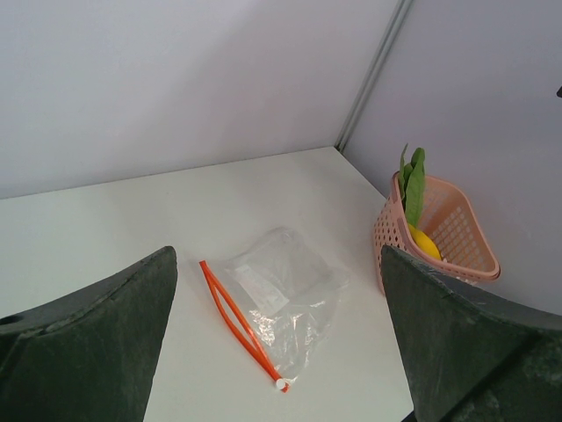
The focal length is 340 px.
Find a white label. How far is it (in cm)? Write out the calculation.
Position in the image: (264, 294)
Edges: (250, 297), (267, 280)
Apparent size = sqrt((267 - 250)^2 + (297 - 280)^2) = 24 px
Actual size: about 4.3 cm
Depth = focal length * actual size / apparent size = 340 * 4.3 / 24 = 60.9 cm
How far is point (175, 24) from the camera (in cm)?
62.3
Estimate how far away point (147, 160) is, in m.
0.798
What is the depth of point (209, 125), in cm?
82.5
